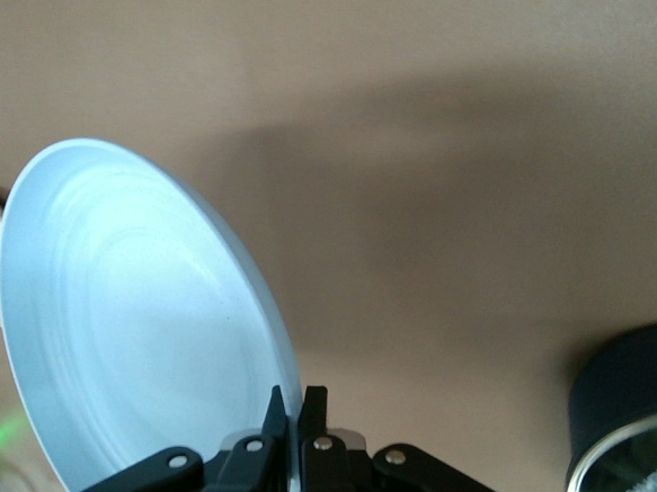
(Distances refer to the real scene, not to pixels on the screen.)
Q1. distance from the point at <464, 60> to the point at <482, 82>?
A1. approx. 18mm

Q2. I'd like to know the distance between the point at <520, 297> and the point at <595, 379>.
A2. approx. 71mm

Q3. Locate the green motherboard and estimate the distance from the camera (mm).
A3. The camera can't see the green motherboard from here.

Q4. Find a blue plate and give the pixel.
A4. <133, 315>

